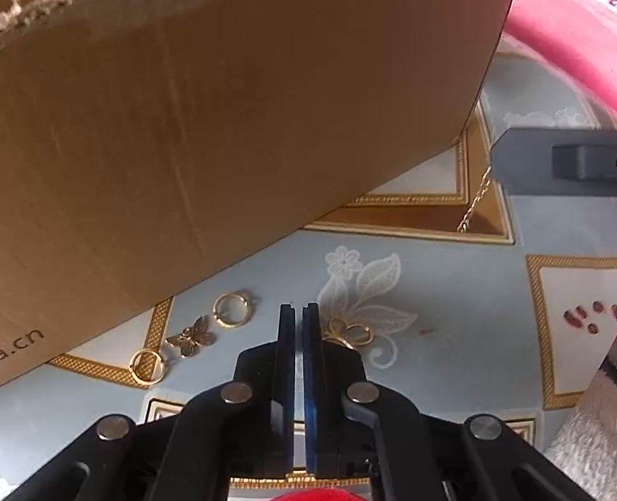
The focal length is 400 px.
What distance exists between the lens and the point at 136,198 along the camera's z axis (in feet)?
0.304

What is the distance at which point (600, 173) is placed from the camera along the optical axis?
0.258 feet

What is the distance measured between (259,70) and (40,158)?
0.053 meters

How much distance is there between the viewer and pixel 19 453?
10.2 cm

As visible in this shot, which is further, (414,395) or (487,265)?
(487,265)

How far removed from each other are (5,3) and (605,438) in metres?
0.410

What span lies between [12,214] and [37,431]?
9.0 cm

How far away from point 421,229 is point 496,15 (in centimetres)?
9.4

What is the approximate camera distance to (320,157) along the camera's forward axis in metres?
0.128

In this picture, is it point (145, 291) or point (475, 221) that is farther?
point (475, 221)

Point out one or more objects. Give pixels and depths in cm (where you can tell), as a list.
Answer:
- gold charm (351, 332): 13.6 cm
- tablecloth (463, 325): 13.7 cm
- thin chain (474, 204)
- box (168, 146): 8.6 cm
- butterfly (191, 339): 13.1 cm

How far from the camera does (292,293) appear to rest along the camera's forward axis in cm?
14.3

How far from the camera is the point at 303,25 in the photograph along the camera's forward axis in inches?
3.17

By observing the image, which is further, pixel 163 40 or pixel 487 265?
pixel 487 265

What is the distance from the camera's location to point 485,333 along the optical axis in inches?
5.34

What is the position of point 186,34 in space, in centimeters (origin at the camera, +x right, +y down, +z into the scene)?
(-2.4, -4.2, 6.6)

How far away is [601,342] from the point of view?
0.132m

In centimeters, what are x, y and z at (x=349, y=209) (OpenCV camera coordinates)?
(1.7, -1.7, 16.4)
